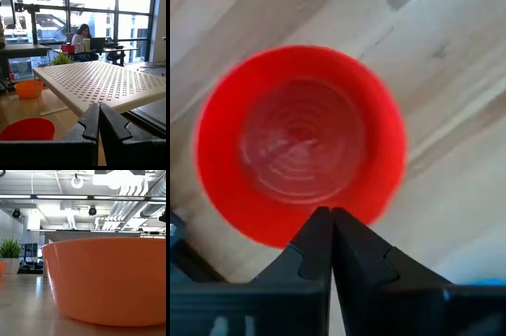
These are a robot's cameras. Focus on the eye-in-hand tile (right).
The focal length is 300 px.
Break down the path from the hand to the red bowl located at (x=300, y=140) into its three gripper-frame parts. Use cm.
left by 1.5, then up by 0.3, then forward by 11.2

